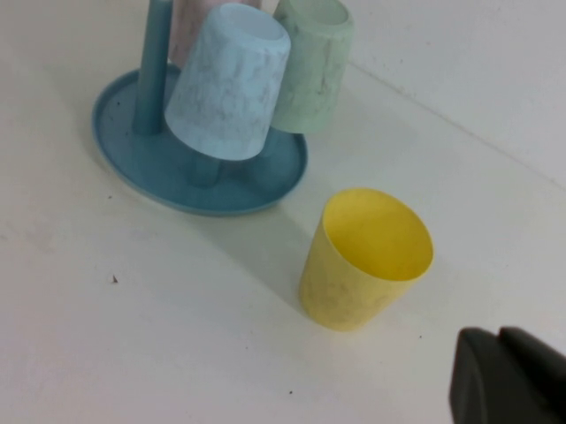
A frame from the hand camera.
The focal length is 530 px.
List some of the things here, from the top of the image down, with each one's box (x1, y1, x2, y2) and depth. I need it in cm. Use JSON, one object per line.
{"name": "pink cup", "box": [169, 0, 261, 69], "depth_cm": 41.7}
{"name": "green cup", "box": [272, 0, 354, 133], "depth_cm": 37.9}
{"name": "blue cup rack", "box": [92, 0, 308, 216], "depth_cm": 45.8}
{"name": "light blue cup", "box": [165, 4, 291, 161], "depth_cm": 35.8}
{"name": "yellow cup", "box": [300, 188, 433, 331], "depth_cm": 39.7}

